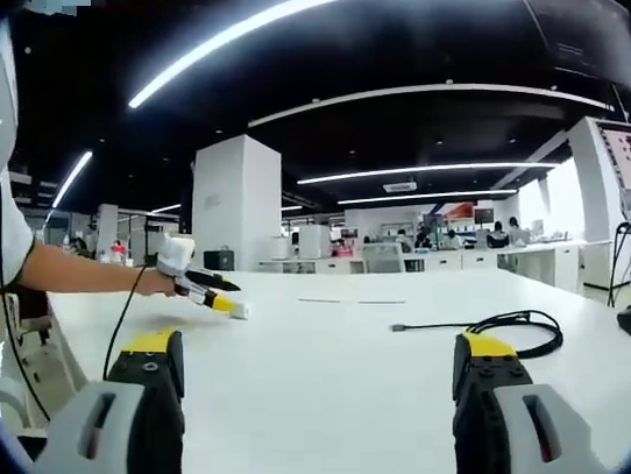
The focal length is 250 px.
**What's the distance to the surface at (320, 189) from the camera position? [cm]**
Approximately 559.1 centimeters.

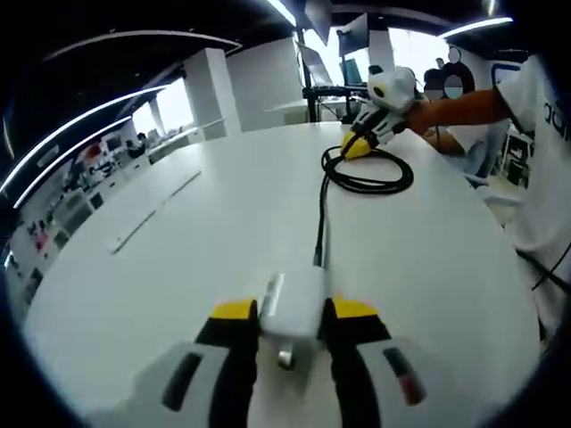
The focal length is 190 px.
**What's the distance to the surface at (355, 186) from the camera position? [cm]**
Approximately 23.8 centimeters.

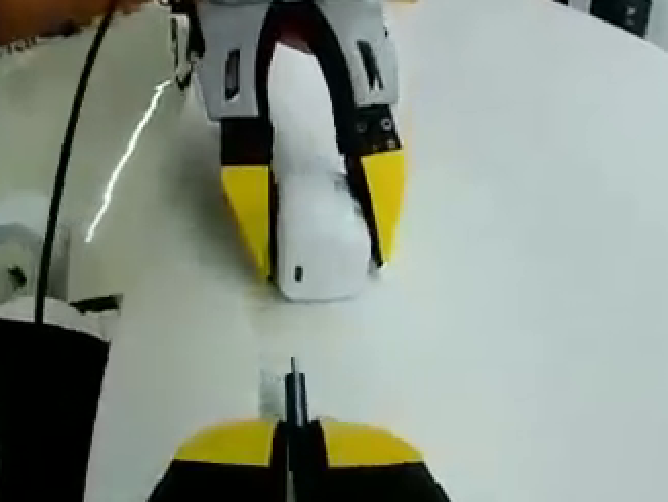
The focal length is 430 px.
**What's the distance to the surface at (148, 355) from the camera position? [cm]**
Approximately 15.6 centimeters.

